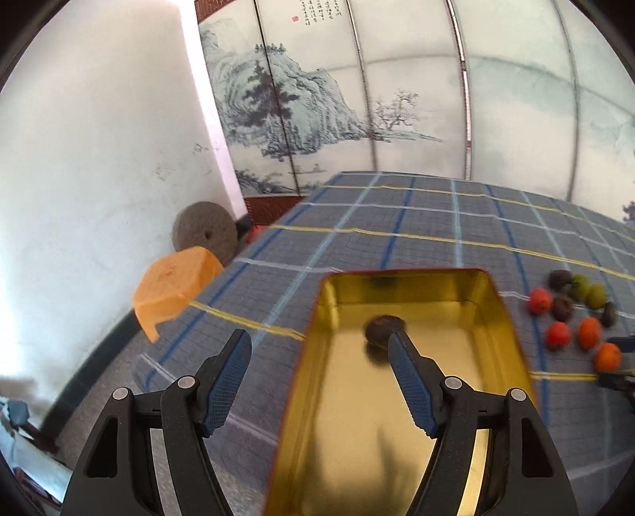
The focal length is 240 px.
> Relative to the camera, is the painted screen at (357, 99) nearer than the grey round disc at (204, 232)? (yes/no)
Yes
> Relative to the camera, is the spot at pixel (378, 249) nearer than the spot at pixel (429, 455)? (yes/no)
No
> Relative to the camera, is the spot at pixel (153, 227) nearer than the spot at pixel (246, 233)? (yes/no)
Yes
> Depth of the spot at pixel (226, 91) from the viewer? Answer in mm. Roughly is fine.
About 1150 millimetres
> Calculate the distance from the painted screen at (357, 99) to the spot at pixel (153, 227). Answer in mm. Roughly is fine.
About 1334 millimetres
